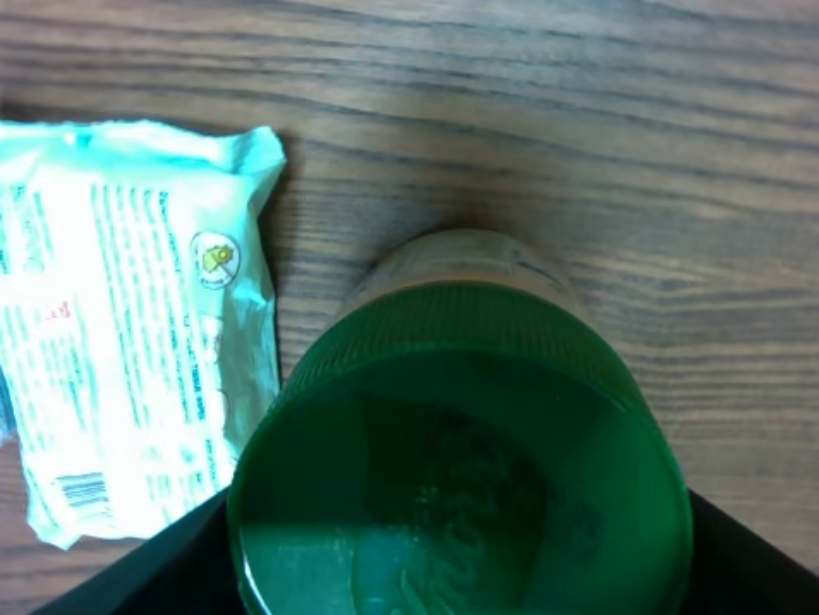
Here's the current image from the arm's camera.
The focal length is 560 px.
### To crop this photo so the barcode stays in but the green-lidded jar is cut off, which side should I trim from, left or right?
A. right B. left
A.

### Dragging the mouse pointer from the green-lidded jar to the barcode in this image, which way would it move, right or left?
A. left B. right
A.

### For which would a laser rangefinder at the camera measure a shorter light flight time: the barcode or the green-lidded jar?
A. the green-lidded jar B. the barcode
A.

